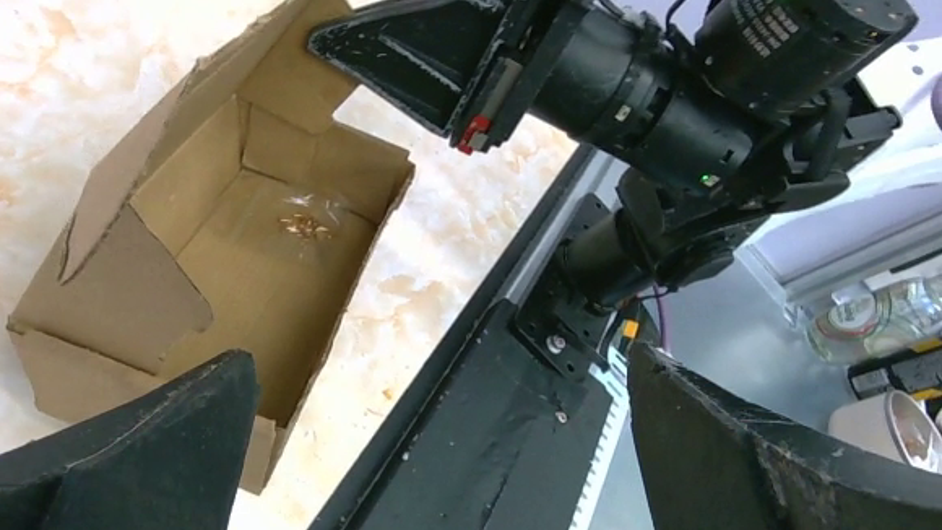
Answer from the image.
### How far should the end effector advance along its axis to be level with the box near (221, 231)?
0.158 m

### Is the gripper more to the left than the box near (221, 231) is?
No

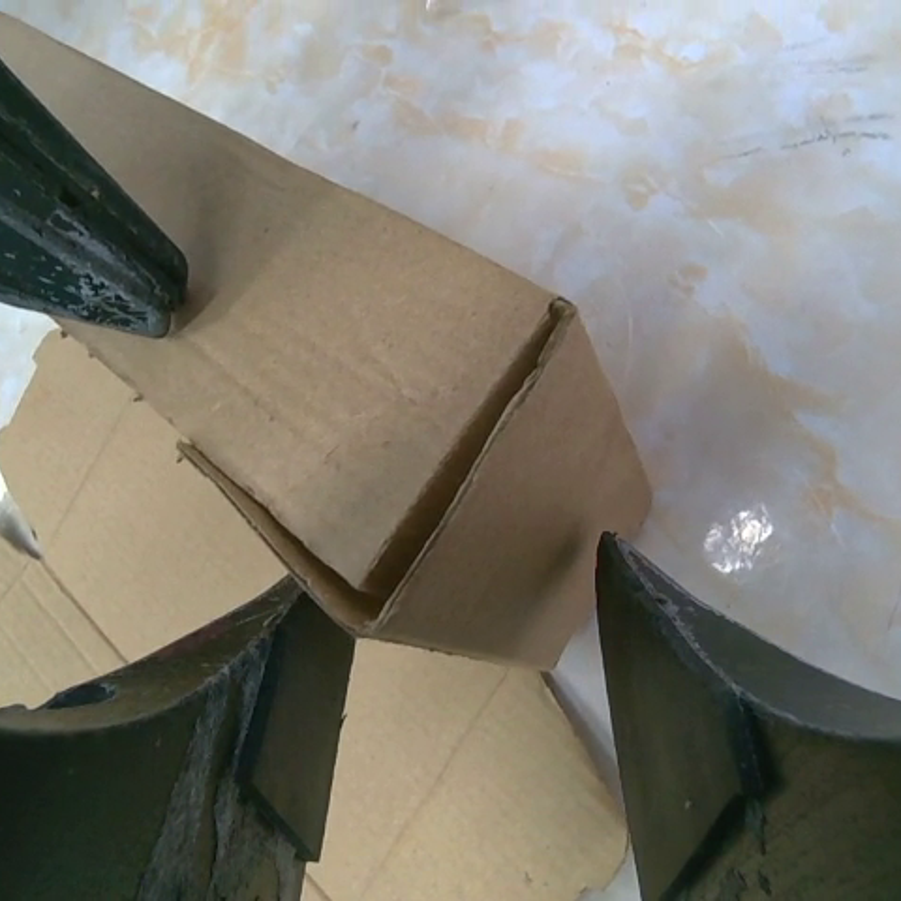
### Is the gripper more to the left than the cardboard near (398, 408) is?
No

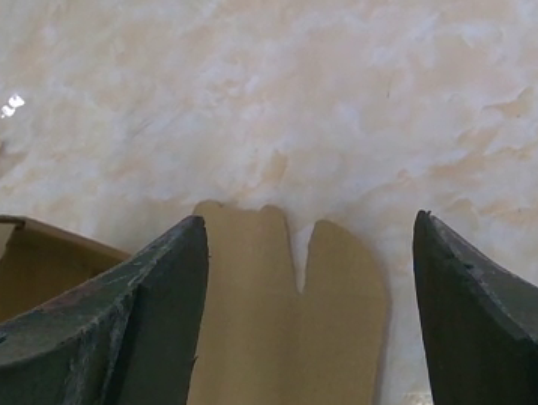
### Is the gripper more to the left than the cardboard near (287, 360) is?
No

